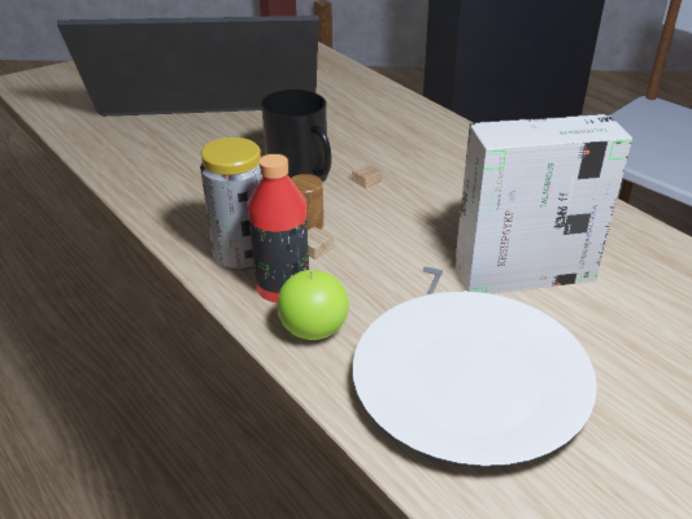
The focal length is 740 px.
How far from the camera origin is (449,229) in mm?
1011

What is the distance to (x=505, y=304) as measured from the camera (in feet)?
2.779

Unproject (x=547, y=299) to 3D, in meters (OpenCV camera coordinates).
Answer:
(0.246, 0.048, 0.888)

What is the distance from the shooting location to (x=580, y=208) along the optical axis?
33.10 inches

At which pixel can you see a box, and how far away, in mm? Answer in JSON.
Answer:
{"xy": [538, 201], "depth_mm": 825}

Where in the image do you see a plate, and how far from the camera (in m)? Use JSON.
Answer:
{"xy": [474, 378], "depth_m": 0.776}

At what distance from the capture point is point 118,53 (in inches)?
44.84

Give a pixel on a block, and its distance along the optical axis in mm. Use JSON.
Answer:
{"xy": [318, 243], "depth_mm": 955}

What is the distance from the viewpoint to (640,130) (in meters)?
1.779

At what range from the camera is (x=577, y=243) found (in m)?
0.871

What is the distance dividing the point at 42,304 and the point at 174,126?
3.094ft

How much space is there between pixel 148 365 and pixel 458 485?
49.65 inches

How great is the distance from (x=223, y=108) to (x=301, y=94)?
0.240 meters

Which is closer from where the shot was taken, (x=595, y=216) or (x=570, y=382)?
(x=570, y=382)

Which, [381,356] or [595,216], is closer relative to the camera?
[381,356]

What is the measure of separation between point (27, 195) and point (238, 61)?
1.483 metres

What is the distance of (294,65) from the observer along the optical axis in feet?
3.937

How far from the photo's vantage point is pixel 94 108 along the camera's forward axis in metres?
1.307

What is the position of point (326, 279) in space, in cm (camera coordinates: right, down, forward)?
(-2.0, 2.2, 80.7)

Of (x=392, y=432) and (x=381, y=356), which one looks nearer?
(x=392, y=432)
